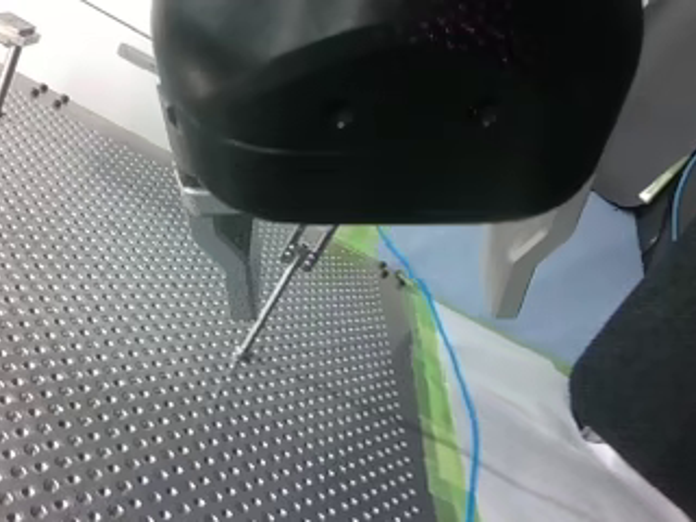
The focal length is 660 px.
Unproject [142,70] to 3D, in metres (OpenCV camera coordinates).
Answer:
(-0.403, -0.373, 1.295)

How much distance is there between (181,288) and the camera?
2.111ft

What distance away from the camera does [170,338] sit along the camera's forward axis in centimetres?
56.7

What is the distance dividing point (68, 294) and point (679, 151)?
4.151 feet

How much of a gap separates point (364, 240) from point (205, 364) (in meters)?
0.477

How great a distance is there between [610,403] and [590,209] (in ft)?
1.940

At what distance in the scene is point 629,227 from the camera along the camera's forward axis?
1429mm

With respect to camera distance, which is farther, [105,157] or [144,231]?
[105,157]

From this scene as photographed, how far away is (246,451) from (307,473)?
0.175 feet

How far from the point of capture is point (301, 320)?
71.8 cm

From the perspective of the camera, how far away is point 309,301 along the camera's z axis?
2.525ft

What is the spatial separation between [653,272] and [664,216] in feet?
1.629

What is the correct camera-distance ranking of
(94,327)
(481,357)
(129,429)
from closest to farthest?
(129,429)
(94,327)
(481,357)

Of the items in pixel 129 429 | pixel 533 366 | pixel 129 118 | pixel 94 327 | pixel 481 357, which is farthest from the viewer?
pixel 129 118

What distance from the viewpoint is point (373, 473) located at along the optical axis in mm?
561

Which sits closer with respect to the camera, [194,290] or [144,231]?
[194,290]

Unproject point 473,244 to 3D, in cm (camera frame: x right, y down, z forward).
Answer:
(23.5, -3.0, 125.6)

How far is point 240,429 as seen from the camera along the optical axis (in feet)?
1.692

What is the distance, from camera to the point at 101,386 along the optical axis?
0.477 meters

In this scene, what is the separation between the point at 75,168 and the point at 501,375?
1.976 ft

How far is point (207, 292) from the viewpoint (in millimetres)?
662

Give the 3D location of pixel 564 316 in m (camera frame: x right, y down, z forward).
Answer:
(0.390, 0.101, 1.210)

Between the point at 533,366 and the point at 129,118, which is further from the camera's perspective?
the point at 129,118
